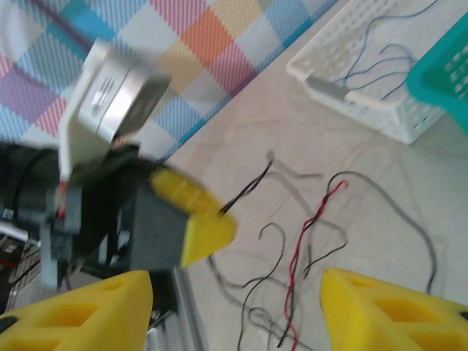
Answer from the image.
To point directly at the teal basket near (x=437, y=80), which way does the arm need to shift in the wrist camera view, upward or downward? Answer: Up.
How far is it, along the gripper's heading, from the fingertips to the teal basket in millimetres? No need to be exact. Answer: 215 millimetres.
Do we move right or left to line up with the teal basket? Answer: Right.
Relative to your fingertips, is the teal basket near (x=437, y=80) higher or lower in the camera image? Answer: Higher.
